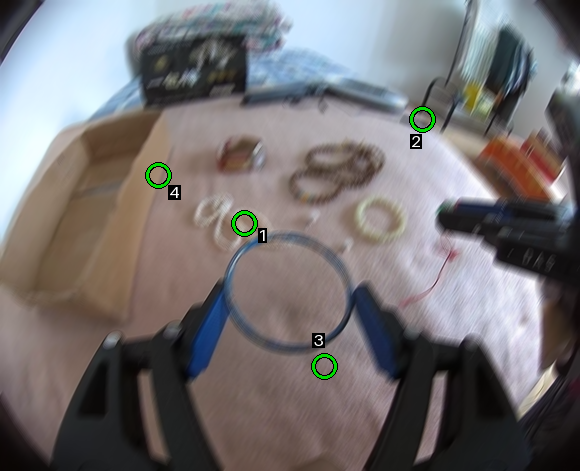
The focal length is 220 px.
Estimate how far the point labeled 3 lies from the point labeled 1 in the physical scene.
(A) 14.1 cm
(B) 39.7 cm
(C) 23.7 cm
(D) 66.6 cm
A
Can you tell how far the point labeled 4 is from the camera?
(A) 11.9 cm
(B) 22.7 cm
B
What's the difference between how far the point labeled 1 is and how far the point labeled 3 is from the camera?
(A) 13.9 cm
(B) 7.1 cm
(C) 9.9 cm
B
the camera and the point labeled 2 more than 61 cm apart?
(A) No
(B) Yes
B
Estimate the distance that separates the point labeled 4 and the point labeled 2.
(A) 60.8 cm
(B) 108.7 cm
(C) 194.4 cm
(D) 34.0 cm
C
